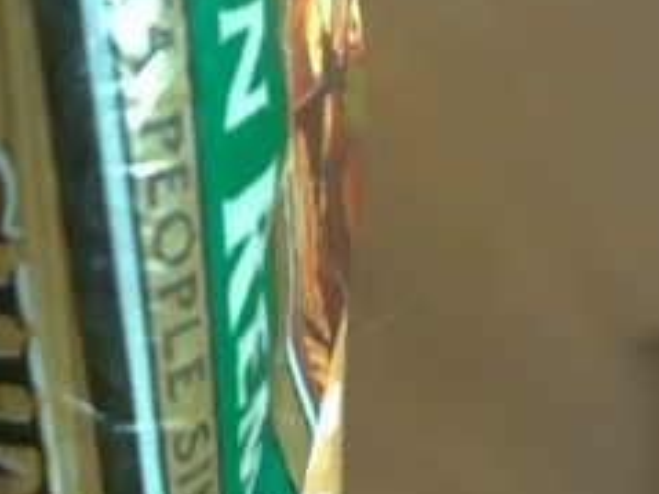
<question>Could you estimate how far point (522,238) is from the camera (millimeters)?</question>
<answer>472mm.</answer>
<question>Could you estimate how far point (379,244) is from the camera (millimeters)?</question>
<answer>337mm.</answer>
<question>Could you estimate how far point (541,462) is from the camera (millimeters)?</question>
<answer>508mm.</answer>
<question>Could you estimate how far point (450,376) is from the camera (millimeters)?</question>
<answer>399mm.</answer>
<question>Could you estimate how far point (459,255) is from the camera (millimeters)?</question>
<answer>403mm.</answer>
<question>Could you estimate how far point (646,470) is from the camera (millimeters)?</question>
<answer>607mm.</answer>
